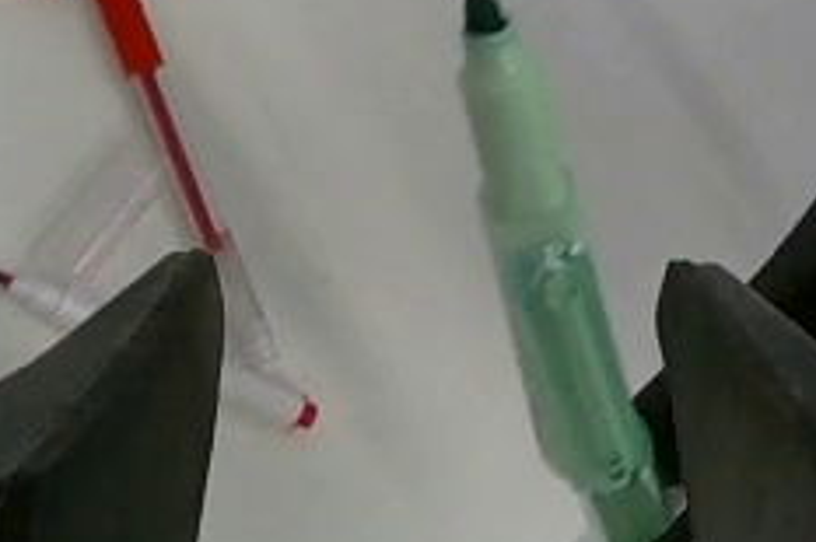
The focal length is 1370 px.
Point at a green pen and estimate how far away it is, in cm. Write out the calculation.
Position in the image: (593, 438)
Endpoints: (508, 316), (599, 289)
Size in pixels = sqrt((599 - 508)**2 + (316 - 289)**2) = 95 px
True size ~ 1.2 cm
Distance = focal length * true size / size in pixels = 1370 * 1.2 / 95 = 17.3 cm
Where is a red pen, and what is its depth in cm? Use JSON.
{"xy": [120, 1], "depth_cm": 35.6}
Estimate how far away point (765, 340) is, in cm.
11.8
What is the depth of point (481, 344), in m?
0.39
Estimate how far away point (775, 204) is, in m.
0.48
